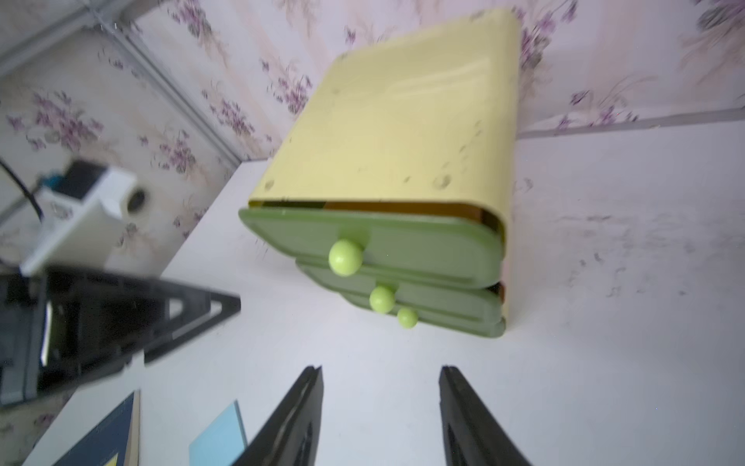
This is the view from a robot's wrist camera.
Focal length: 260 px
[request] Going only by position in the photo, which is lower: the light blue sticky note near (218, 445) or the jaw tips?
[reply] the light blue sticky note near (218, 445)
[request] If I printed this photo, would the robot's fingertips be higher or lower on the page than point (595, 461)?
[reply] higher
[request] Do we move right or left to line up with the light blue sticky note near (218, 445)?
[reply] left
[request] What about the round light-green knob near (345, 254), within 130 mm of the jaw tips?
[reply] yes
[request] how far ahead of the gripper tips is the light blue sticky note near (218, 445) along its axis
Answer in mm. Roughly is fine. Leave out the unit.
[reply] 124
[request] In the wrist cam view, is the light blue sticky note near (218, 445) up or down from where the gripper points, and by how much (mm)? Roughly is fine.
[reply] down: 298
